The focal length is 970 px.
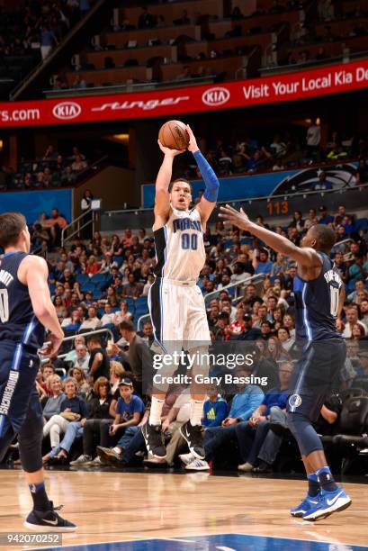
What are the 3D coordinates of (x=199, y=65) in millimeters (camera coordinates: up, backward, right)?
(5983, -27547, 436)

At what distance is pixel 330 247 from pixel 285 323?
5721 mm

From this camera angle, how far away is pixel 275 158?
25.1m

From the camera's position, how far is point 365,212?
20234mm

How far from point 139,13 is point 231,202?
10.6m

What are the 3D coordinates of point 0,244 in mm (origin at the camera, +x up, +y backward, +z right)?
(208, -6496, -1233)

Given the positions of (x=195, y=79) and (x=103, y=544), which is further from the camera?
(x=195, y=79)

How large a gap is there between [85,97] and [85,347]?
13.6m

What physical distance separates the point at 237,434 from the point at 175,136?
437 cm

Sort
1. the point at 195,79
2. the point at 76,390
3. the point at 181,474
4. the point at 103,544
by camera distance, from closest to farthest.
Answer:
the point at 103,544
the point at 181,474
the point at 76,390
the point at 195,79

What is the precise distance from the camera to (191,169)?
26609mm

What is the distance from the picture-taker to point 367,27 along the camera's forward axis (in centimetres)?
2545

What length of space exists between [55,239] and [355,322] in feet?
49.6

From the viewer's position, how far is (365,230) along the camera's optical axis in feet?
59.5

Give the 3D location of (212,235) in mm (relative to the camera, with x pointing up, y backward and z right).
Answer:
(884, -21359, 636)

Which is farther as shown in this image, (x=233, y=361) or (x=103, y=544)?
(x=233, y=361)

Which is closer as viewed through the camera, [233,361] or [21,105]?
[233,361]

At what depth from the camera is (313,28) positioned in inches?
1030

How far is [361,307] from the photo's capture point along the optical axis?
13.4m

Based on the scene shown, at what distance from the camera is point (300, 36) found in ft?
85.4

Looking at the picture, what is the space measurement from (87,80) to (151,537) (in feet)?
79.4

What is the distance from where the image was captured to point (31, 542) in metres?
6.16

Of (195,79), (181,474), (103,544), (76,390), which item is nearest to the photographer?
(103,544)
